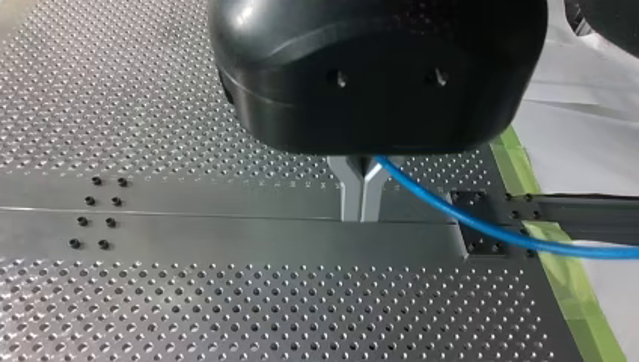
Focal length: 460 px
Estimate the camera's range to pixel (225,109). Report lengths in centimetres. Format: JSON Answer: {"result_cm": 66.8}
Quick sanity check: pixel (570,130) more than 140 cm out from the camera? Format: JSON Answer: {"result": false}
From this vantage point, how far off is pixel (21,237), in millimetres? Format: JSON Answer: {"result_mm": 499}
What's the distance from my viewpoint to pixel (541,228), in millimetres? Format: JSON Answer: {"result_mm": 593}
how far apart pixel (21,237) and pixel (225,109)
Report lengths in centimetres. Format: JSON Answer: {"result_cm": 30.3}
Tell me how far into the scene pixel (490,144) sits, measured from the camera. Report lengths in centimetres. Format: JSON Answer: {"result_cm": 68.7}
